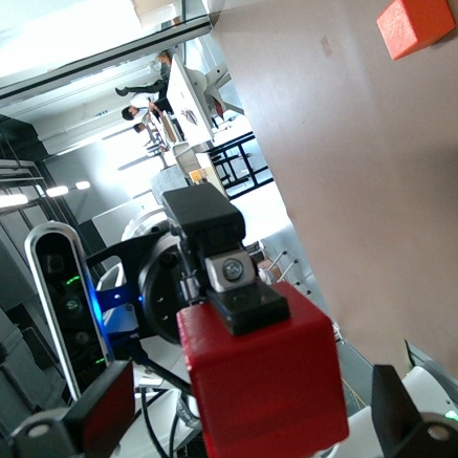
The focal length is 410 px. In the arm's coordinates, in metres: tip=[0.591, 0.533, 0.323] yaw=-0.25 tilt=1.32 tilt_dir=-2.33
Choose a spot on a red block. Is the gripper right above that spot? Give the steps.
Red block: pixel (418, 17)
Going straight down, the gripper lands: right of the image
Error right in the image ≈ -0.227 m
Error up in the image ≈ -0.093 m
Image right, in the arm's axes = (cos(yaw), sin(yaw)) = (cos(-0.25), sin(-0.25)) = (0.969, -0.247)
Image up, in the arm's axes = (-sin(yaw), cos(yaw)) = (0.247, 0.969)
Move = error right × image right + error up × image up = -0.227 × (0.969, -0.247) + (-0.093) × (0.247, 0.969) = (-0.243, -0.034) m
Goal = tip + move = (0.591, 0.533) + (-0.243, -0.034) = (0.348, 0.499) m
Distance to move = √((-0.243)² + (-0.034)²) = 0.245 m
Lined up (within 0.02 m)? 0.245 ≥ 0.02, so no
